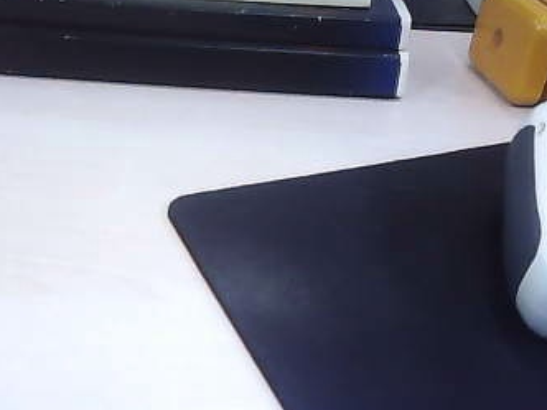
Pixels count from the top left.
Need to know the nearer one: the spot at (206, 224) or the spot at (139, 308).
The spot at (139, 308)
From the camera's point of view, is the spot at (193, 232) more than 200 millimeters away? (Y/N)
Y
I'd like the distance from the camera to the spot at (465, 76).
558 millimeters
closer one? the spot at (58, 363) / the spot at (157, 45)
The spot at (58, 363)
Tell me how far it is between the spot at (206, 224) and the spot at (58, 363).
111 millimeters
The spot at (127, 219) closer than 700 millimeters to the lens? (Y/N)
Y
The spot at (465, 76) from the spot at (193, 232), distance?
286 millimeters
